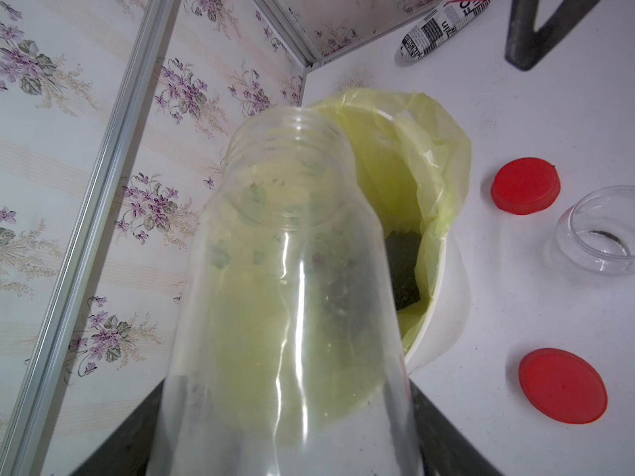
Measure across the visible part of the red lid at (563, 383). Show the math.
True size ≈ 7.1 cm
Edge pixels: (544, 413), (581, 358)
Size in the image = √((581 − 544)² + (413 − 358)²) = 66 px
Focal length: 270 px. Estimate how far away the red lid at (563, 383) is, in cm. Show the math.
Distance from the camera = focal length × true size / size in the image = 270 × 7.1 / 66 = 29.0 cm
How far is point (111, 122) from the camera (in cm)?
42.8
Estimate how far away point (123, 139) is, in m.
0.423
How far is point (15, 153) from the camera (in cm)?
36.1
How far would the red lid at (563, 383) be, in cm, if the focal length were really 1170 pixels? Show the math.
Distance from the camera = focal length × true size / size in the image = 1170 × 7.1 / 66 = 125.9 cm
